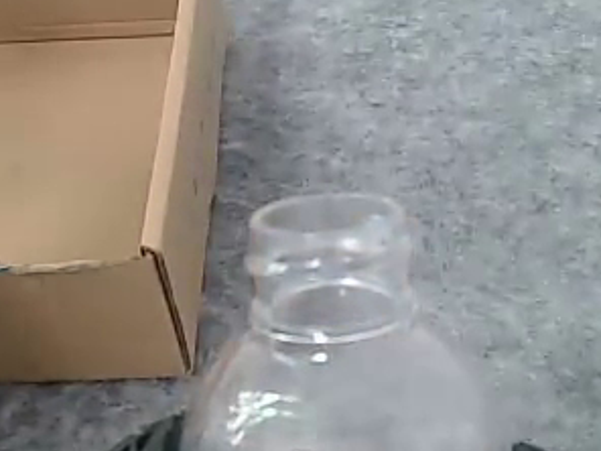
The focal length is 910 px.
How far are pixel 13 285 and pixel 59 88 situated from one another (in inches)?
5.95

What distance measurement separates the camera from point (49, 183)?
1.061 ft

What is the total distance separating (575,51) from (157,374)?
19.3 centimetres

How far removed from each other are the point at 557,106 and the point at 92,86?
174mm

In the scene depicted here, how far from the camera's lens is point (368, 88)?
33.6cm

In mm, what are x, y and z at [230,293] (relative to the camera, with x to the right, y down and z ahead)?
(-21, 21, 276)

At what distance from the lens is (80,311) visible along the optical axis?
233 millimetres

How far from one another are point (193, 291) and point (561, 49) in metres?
0.170

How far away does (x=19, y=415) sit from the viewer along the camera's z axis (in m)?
0.245

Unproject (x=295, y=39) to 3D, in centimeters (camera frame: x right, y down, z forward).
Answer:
(-0.2, -7.2, 36.1)

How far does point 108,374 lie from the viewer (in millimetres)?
252

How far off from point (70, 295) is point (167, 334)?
0.027 meters

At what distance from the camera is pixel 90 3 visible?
36.9cm

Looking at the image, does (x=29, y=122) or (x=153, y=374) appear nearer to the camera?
(x=153, y=374)

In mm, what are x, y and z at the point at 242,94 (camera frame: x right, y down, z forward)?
(-21, -48, 340)

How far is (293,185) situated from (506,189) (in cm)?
7.0

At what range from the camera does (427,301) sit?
266 millimetres

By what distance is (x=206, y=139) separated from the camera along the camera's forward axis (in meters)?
0.299

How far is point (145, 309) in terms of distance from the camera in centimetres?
23.1

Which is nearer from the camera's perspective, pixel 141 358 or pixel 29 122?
pixel 141 358
